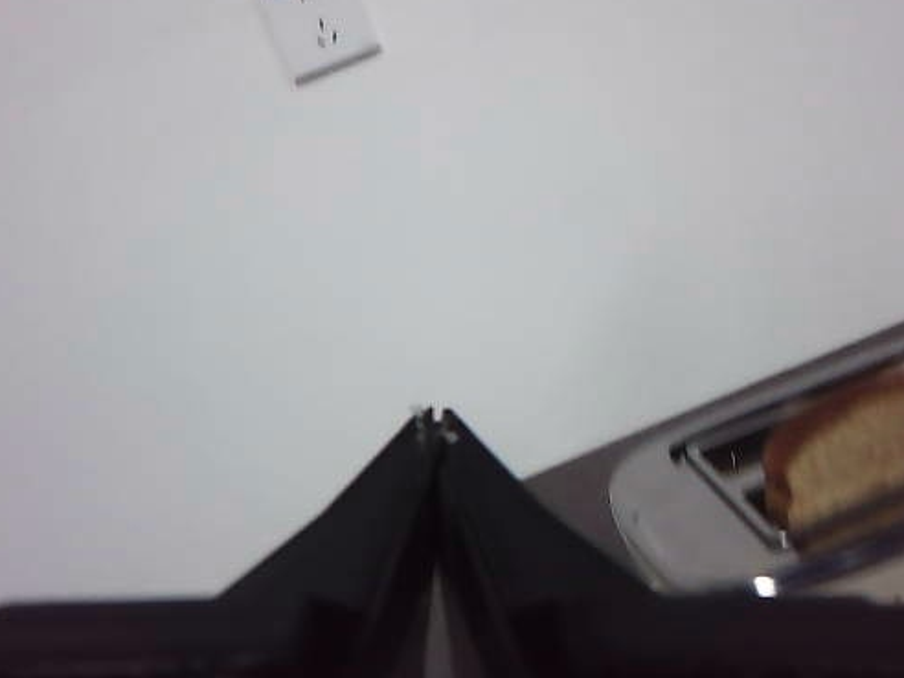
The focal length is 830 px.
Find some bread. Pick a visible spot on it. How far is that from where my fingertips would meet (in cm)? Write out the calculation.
Where the fingertips would meet: at (441, 469), depth ≈ 12.3 cm
Bread: at (901, 425), depth ≈ 36.6 cm
Ahead = object depth − fingertip depth = 36.6 − 12.3 = 24.3 cm
Right of the fingertips ≈ 20.3 cm
Down from the fingertips ≈ 3.9 cm
Straight-line distance = √(ahead² + right² + down²) = √(24.3² + 20.3² + 3.9²) = 31.9 cm
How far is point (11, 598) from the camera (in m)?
0.818
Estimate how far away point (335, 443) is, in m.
0.830
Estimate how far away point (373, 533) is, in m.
0.091
